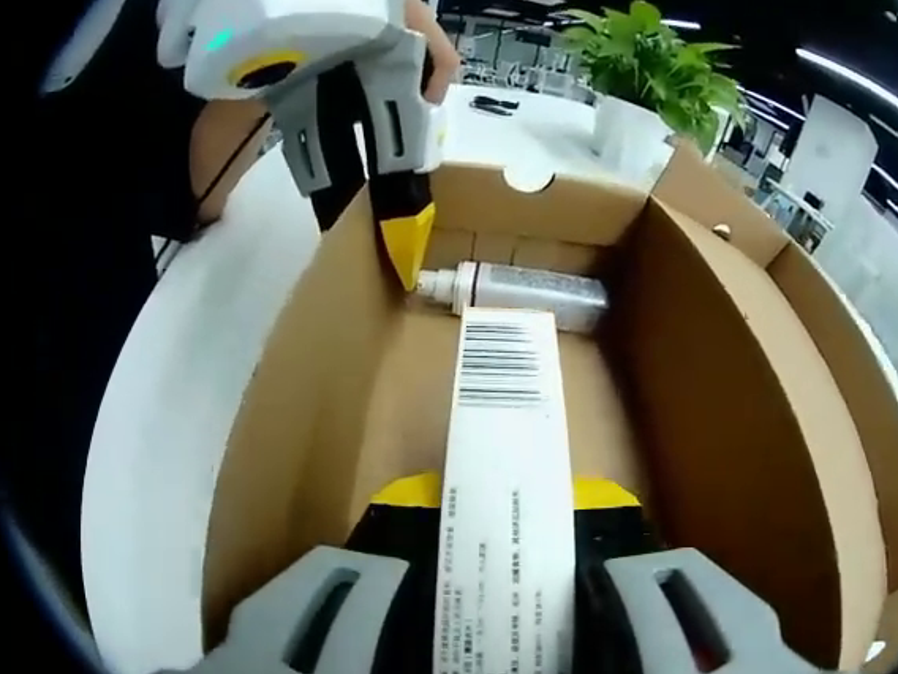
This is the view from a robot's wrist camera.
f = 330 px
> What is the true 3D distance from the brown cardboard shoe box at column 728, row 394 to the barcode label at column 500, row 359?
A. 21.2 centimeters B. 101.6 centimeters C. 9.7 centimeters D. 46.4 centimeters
C.
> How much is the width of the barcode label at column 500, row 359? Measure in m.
0.021 meters
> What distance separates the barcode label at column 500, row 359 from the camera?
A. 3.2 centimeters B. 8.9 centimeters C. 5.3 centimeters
B.
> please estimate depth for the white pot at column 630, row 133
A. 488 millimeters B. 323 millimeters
A.
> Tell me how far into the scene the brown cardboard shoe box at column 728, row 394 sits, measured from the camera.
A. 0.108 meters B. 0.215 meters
A.
